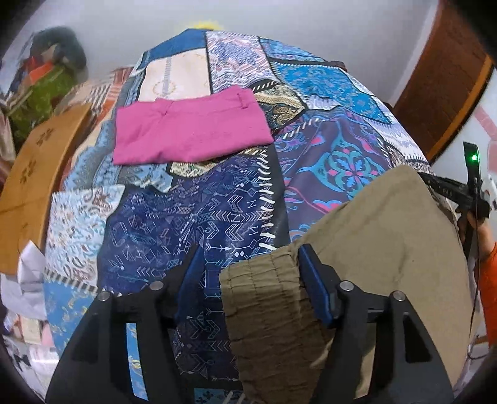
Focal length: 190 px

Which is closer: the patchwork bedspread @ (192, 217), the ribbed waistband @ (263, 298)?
The ribbed waistband
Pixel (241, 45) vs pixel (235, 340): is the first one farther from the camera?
Yes
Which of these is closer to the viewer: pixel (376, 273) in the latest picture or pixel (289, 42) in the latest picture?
Pixel (376, 273) in the latest picture
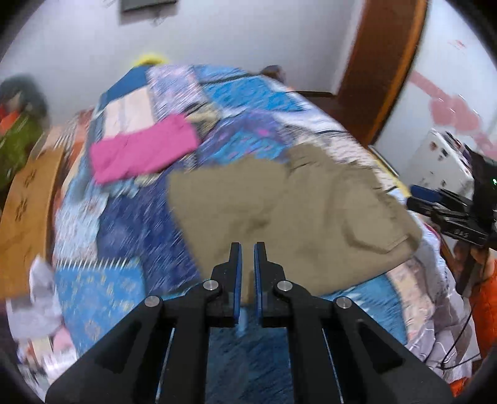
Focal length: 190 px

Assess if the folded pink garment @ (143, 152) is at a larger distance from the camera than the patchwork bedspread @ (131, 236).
Yes
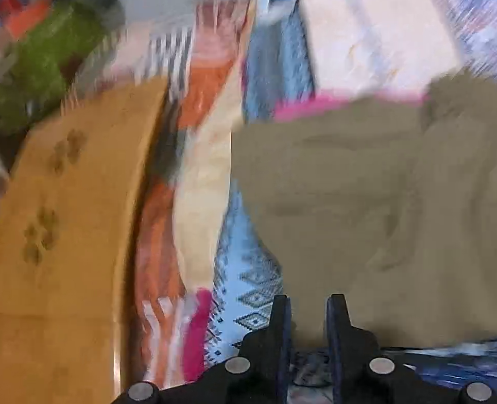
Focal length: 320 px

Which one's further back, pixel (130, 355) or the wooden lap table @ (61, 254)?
The wooden lap table @ (61, 254)
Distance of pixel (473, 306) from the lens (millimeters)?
~125 mm
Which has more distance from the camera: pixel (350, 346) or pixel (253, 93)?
Pixel (253, 93)
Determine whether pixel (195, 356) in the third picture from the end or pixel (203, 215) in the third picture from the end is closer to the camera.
Pixel (195, 356) in the third picture from the end
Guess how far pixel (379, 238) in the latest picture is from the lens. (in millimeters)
~160 mm
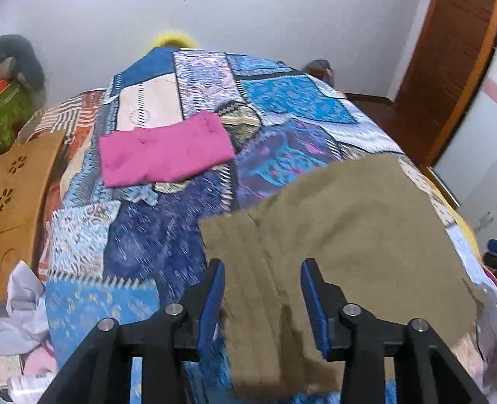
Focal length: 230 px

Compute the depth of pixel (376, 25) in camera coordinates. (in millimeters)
~1334 mm
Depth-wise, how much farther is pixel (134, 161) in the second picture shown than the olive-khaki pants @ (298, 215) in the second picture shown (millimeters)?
~175 mm
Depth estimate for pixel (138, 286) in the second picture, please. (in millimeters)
~208 mm
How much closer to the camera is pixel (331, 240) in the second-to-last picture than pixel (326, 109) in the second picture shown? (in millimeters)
1711 mm
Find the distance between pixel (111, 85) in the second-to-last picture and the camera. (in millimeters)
~520 mm
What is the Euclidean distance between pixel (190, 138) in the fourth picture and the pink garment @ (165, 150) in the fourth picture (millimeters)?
~59 mm
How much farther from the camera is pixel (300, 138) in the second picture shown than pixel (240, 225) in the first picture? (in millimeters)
220 mm
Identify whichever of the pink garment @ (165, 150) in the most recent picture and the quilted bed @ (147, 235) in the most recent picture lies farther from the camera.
The pink garment
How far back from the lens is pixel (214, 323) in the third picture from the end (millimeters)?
~63 mm
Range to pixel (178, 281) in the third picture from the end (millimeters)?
~186 mm
